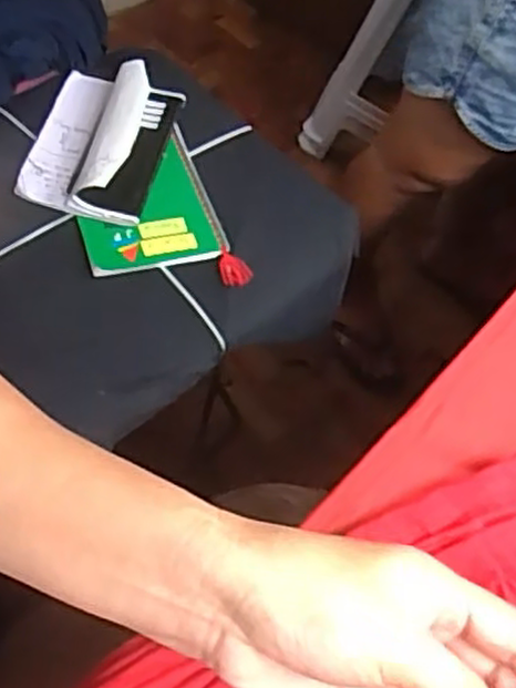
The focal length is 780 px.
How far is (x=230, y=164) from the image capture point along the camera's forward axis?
0.94m

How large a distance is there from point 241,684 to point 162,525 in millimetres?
60

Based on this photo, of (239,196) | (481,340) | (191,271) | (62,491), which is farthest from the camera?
(239,196)

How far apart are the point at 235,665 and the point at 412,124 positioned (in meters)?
0.94

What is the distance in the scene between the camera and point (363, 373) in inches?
64.34

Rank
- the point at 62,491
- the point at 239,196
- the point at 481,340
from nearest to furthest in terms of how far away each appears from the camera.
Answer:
the point at 62,491 < the point at 481,340 < the point at 239,196

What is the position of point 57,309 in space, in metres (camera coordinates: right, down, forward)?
(-0.207, -0.036, 0.790)

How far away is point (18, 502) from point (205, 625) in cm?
8.5

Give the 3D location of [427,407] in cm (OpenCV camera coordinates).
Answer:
(11.2, 3.8, 58.0)

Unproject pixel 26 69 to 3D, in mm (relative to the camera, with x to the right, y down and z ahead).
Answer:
(-267, -318, 845)

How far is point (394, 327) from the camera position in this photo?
1.65m

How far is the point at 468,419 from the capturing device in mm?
587

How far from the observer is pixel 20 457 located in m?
0.32

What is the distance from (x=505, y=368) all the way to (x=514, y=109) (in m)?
0.50

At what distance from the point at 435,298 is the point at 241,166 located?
81.5 cm

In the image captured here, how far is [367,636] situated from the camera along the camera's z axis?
28.6 cm

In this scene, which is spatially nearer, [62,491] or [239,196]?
[62,491]

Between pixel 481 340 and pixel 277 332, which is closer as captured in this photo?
pixel 481 340

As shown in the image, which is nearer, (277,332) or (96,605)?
(96,605)

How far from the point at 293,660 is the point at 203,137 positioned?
28.68 inches

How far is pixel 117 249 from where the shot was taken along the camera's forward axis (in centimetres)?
79.7

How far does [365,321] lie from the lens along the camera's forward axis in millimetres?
1688

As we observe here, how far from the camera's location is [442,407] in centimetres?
58.4
